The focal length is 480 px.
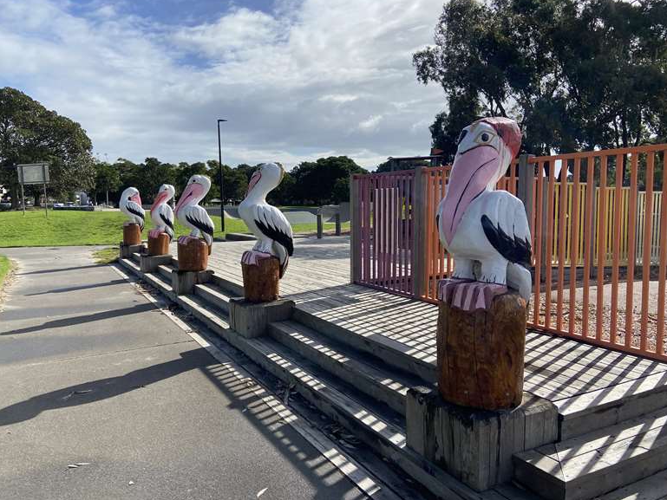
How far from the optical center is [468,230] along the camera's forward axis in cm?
259

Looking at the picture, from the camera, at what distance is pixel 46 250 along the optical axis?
18.1m

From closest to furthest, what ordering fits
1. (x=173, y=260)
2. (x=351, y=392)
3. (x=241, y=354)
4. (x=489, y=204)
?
(x=489, y=204), (x=351, y=392), (x=241, y=354), (x=173, y=260)

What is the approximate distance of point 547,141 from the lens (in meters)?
18.5

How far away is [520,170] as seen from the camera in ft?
17.3

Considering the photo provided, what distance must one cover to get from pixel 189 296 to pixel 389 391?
539cm

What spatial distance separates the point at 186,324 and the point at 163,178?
4941 centimetres

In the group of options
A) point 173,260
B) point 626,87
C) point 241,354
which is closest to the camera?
point 241,354

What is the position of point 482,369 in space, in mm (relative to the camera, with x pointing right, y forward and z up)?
(799, 2557, -641)

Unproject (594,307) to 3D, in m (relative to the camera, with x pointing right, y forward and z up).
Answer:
(3.52, 6.44, -0.77)

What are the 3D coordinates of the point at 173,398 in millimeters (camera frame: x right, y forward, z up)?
(-1449, 4323, -1347)

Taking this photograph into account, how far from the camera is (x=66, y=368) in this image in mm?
5128

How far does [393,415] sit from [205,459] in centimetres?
136

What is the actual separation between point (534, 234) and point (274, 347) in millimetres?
3227

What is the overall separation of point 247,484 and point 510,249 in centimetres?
212

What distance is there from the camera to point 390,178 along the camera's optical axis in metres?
6.85

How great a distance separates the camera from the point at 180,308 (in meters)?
7.91

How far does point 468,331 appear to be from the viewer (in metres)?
2.57

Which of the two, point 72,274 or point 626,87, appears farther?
point 626,87

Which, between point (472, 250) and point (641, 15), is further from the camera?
point (641, 15)

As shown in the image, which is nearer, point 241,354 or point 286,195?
point 241,354

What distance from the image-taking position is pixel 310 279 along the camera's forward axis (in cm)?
816

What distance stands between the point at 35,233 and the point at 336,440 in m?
22.5
